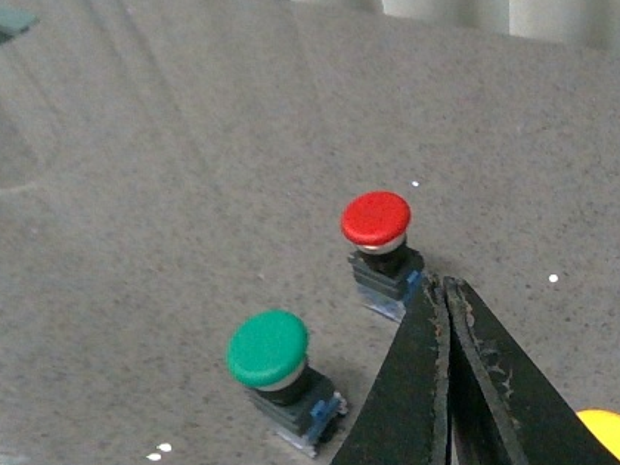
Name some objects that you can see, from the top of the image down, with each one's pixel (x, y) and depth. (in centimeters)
1. red push button: [374, 219]; 31.6 cm
2. green push button: [272, 344]; 26.4 cm

